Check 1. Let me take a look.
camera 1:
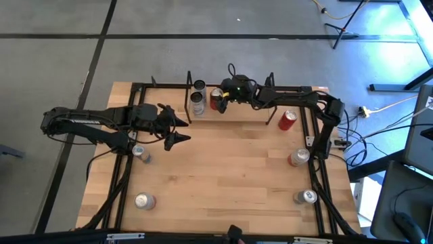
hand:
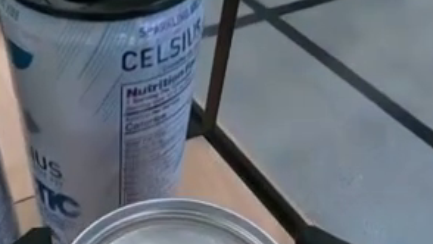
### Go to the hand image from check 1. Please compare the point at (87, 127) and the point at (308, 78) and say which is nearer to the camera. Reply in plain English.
That would be the point at (87, 127).

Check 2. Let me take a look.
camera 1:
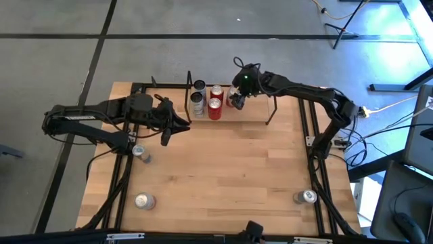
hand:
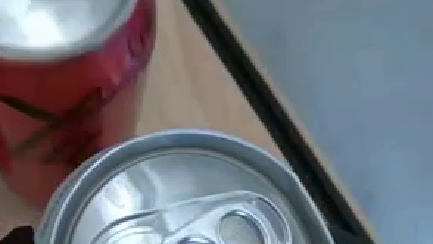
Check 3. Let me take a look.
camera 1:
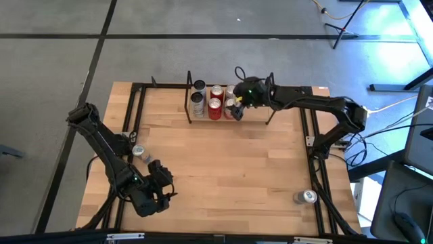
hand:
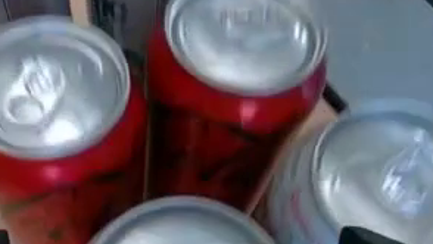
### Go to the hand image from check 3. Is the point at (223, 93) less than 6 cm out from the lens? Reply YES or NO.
NO

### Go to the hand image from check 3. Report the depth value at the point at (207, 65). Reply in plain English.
Close to 16.0 cm.

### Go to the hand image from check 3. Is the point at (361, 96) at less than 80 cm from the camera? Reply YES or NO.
NO

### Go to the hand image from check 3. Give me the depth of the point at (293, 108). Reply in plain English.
Approximately 16.4 cm.

